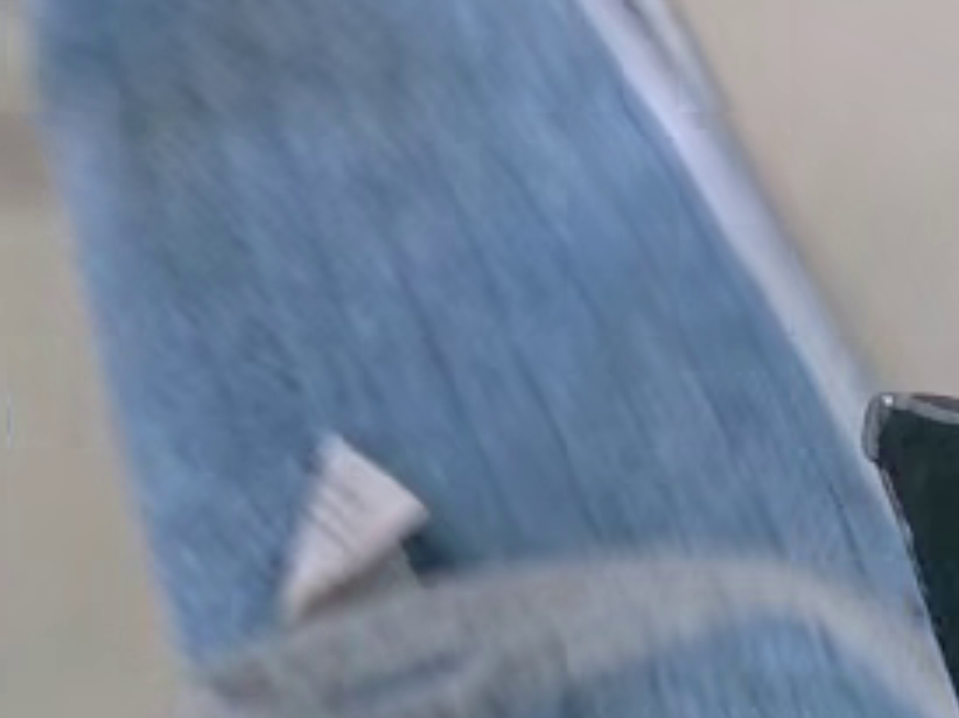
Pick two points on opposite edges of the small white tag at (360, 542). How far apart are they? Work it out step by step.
Actual span ≈ 1.5 cm
Endpoints: (297, 524), (405, 556)
Apparent span = √((405 − 297)² + (556 − 524)²) = 113 px
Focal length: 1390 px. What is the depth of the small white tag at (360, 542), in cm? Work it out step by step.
Distance = focal length × actual span / apparent span = 1390 × 1.5 / 113 = 18.5 cm
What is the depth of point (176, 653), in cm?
18.0
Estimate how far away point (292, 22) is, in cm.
24.4
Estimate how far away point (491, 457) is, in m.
0.199
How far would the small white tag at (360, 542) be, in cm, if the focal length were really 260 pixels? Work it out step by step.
Distance = focal length × actual span / apparent span = 260 × 1.5 / 113 = 3.5 cm
